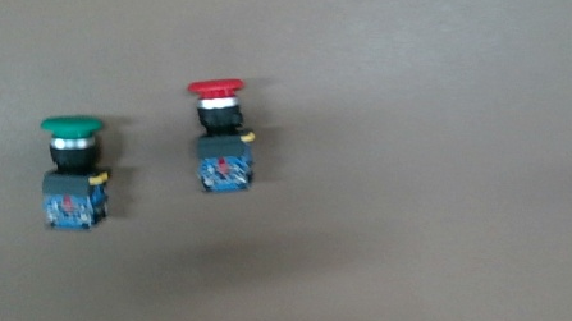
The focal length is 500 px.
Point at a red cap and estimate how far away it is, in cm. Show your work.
Position in the image: (214, 88)
Edge pixels: (190, 91), (242, 87)
Size in pixels = √((242 − 190)² + (91 − 87)²) = 52 px
Actual size ≈ 3.6 cm
Depth = focal length × actual size / size in pixels = 500 × 3.6 / 52 = 34.6 cm
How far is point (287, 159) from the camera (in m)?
0.380
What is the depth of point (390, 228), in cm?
39.1
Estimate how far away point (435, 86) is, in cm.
37.2
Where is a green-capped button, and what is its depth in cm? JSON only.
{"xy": [65, 127], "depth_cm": 34.3}
